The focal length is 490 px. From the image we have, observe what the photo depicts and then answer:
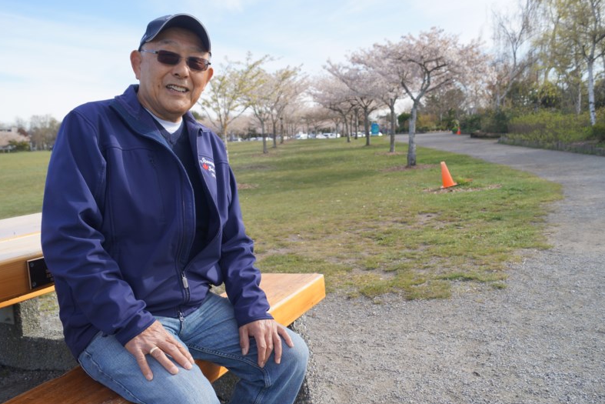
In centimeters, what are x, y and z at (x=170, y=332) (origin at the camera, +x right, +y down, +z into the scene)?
(-55, 54, 206)

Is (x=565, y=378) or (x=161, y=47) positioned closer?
(x=161, y=47)

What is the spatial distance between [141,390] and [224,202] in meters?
0.96

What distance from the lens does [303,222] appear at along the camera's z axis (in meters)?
8.70

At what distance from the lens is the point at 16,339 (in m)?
3.60

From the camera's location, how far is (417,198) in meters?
10.3

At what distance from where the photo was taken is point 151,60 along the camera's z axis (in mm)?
2278

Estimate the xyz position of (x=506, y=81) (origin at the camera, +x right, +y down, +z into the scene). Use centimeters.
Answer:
(1814, -1075, 4317)

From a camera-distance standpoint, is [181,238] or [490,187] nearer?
[181,238]

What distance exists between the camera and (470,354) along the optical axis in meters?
3.17

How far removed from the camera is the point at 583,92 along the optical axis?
115 feet

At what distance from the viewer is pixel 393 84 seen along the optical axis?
77.6 ft

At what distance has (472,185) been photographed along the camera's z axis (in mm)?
11428

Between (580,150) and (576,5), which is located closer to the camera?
(580,150)

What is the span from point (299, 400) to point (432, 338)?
46.2 inches

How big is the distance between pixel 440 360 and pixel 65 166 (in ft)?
8.02

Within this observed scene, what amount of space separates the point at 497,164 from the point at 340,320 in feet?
45.8

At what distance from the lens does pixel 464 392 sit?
2704mm

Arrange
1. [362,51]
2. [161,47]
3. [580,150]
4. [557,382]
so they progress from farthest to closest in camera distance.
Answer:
[362,51] > [580,150] > [557,382] > [161,47]

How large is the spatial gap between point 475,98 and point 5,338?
52.6m

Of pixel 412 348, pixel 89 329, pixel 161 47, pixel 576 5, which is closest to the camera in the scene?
pixel 89 329

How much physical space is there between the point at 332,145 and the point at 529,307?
133 feet

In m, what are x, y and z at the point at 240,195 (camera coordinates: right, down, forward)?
(-1.76, -0.20, 13.97)
